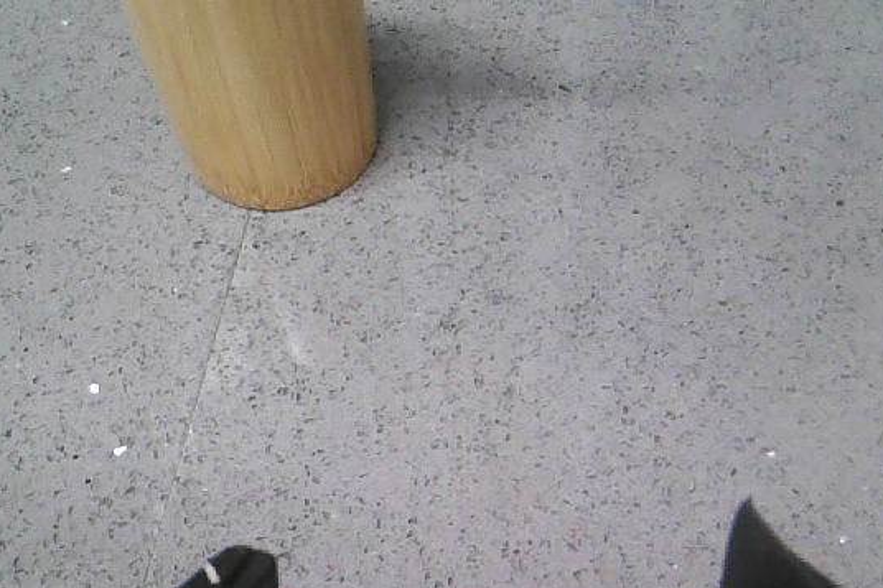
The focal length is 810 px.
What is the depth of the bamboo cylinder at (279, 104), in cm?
29.6
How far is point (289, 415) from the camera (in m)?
0.284
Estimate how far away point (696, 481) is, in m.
0.274
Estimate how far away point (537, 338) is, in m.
0.301
